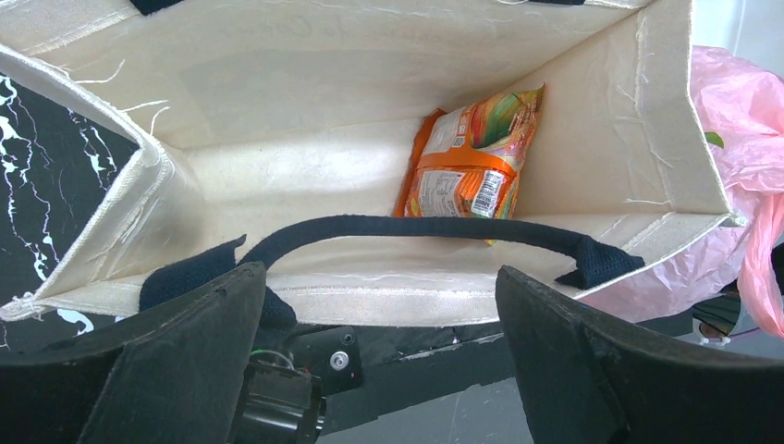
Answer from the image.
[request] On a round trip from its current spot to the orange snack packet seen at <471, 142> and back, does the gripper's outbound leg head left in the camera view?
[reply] No
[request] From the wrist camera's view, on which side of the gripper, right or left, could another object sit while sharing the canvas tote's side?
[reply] Left
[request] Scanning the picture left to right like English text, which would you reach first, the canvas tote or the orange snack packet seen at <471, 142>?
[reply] The canvas tote
